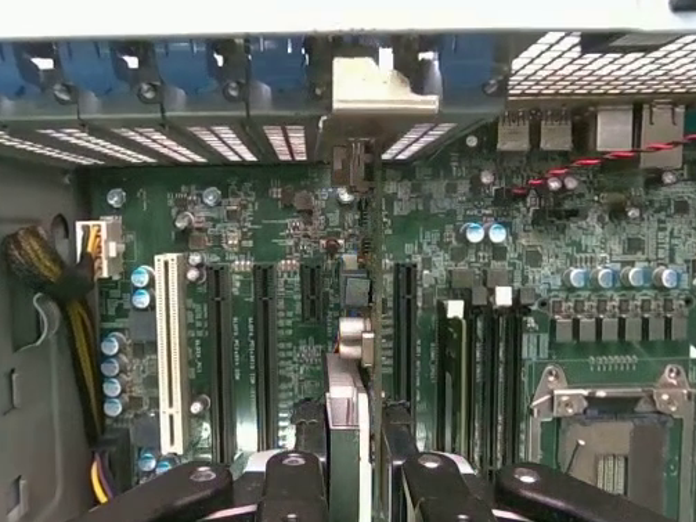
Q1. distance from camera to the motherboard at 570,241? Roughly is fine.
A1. 10 in

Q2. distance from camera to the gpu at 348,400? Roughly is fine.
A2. 5 in

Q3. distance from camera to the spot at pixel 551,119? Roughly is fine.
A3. 9 in

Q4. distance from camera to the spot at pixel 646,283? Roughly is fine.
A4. 10 in

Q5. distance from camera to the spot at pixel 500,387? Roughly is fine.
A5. 10 in

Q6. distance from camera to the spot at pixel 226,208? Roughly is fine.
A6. 9 in

